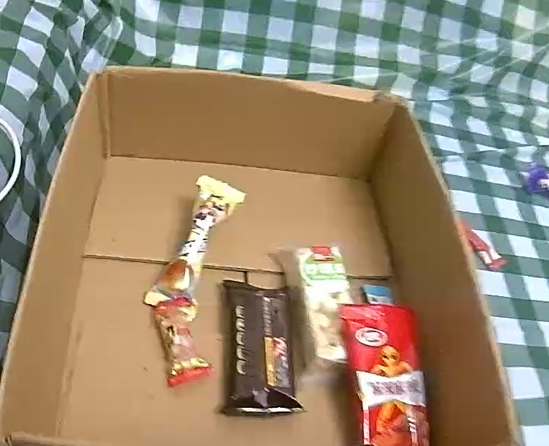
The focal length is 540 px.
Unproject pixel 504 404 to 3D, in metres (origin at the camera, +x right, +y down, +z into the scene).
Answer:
(0.134, 0.095, 0.271)

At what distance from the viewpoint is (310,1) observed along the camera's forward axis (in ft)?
2.25

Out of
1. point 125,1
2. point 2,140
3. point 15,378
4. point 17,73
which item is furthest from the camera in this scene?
point 125,1

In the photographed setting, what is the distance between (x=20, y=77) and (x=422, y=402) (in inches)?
16.57

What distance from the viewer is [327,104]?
1.556 feet

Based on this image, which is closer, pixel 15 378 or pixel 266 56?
pixel 15 378

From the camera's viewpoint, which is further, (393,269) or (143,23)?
(143,23)

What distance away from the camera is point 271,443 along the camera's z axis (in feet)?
1.08

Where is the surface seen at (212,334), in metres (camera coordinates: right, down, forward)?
(-0.045, 0.081, 0.384)

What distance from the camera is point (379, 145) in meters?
0.51

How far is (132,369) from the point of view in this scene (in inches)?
13.79

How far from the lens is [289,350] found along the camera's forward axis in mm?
366

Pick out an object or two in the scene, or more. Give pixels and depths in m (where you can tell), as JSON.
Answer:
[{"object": "dark brown bar", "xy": [259, 353], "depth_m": 0.360}, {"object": "open cardboard box", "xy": [63, 241], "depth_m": 0.349}, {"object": "clear nut packet", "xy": [323, 299]}, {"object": "red bar", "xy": [481, 248]}, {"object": "red snack pack", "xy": [391, 385], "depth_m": 0.348}, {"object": "small red candy", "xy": [182, 342], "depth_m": 0.361}]

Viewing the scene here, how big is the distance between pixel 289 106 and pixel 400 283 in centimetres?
18.1

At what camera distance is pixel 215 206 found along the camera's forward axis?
422mm

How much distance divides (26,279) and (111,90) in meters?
0.23

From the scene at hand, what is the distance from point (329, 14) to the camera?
69.5cm

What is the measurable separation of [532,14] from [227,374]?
0.69 m
